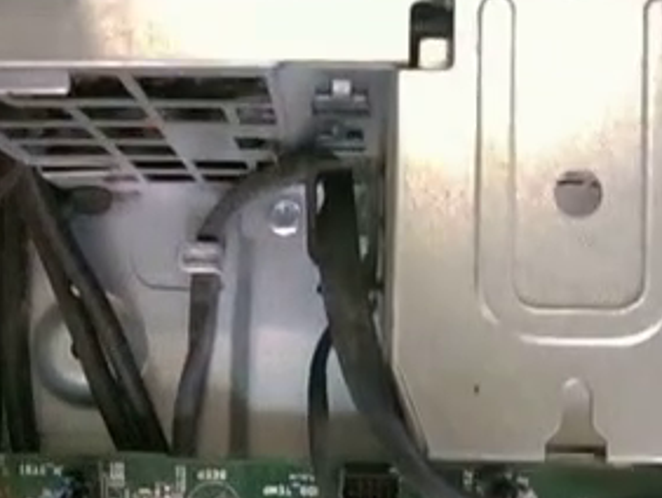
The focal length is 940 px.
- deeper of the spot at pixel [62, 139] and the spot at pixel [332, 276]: The spot at pixel [62, 139].
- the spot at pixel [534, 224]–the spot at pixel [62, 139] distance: 9.3 cm.
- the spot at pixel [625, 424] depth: 12.3 cm.
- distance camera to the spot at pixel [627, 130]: 12.7 cm.
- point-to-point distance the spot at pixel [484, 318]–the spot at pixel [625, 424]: 2.3 cm.
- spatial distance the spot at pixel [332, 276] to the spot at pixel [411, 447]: 2.8 cm.
